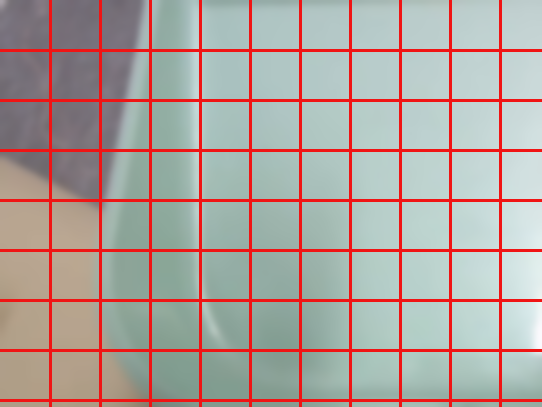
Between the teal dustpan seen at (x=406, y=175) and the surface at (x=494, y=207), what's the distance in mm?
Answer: Approx. 26 millimeters.
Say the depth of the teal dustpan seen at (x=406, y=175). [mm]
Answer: Approx. 123 millimeters.
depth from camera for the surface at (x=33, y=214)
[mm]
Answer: Approx. 219 millimeters.
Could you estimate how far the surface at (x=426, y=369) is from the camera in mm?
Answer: Approx. 110 millimeters.
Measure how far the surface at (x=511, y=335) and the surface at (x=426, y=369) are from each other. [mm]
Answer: Approx. 25 millimeters.
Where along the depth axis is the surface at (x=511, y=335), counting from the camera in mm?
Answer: Approx. 103 millimeters.
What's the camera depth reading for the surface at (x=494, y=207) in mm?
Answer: Approx. 112 millimeters.
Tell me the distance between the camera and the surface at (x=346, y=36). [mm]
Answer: Approx. 136 millimeters.
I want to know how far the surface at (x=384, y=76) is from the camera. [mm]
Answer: Approx. 130 millimeters.
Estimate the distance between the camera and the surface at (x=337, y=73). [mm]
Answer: Approx. 136 millimeters.
